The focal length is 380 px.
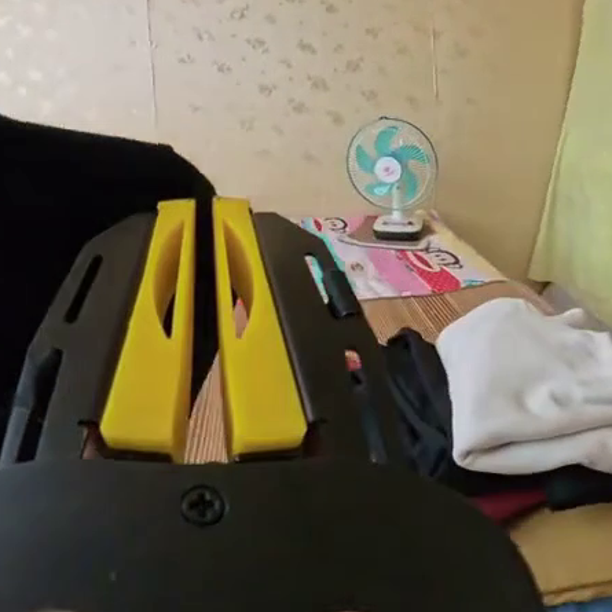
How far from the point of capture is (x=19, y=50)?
53.60 inches

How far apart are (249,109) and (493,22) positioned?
1442 mm

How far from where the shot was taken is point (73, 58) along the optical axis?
1.454 m

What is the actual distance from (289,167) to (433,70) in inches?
36.47

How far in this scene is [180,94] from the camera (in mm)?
1639

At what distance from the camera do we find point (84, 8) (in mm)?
1329

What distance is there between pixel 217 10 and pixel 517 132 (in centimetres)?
177.4

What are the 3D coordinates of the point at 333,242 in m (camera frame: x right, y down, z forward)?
(0.127, -0.275, 1.735)

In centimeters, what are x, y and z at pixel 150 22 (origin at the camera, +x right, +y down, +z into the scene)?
(-71.2, -137.5, 143.5)

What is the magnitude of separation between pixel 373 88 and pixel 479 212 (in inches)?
36.74

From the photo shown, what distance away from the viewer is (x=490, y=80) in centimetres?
179.1

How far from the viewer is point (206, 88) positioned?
5.391ft

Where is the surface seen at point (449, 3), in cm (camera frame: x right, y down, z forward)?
(85.2, -146.0, 156.7)

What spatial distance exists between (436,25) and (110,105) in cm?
177.9

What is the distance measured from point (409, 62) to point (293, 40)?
24.00 inches

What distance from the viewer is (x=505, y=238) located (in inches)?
88.07

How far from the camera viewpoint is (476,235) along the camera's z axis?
2.199 m

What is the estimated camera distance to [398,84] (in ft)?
5.754
